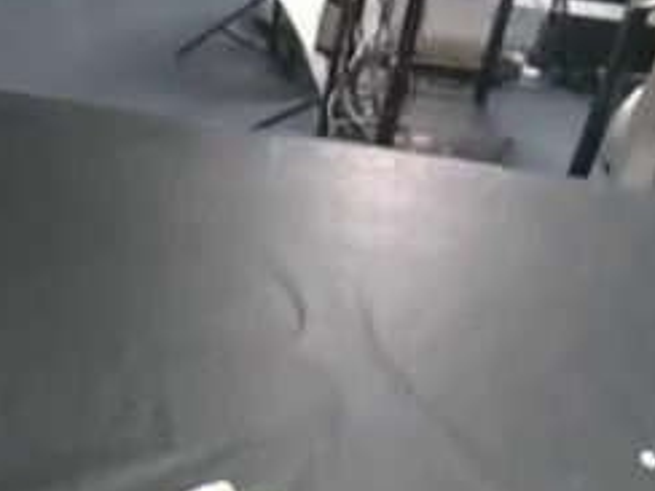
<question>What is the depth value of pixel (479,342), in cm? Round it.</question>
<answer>36</answer>
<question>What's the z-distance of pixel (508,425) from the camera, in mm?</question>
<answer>320</answer>
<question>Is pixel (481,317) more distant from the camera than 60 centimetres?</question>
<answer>no</answer>
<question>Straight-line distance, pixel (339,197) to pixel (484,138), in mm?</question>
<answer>2621</answer>
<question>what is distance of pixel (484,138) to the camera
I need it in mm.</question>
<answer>3018</answer>
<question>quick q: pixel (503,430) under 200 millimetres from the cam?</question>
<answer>no</answer>
